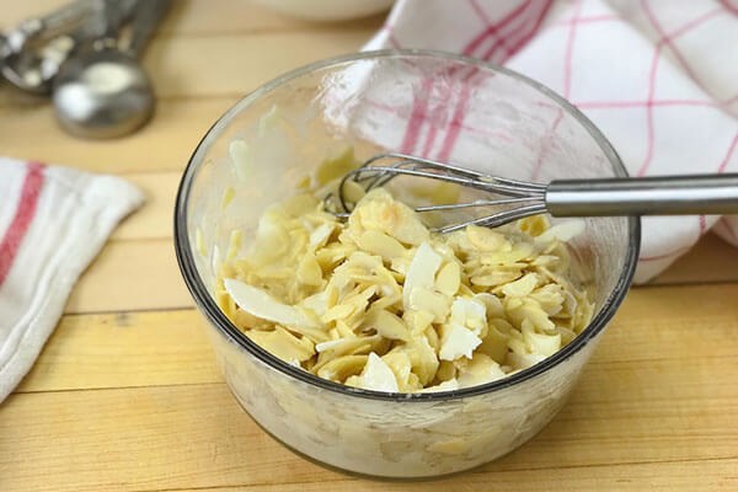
1. I'd like to know the width of the bowl rim.
approximately 169 mm
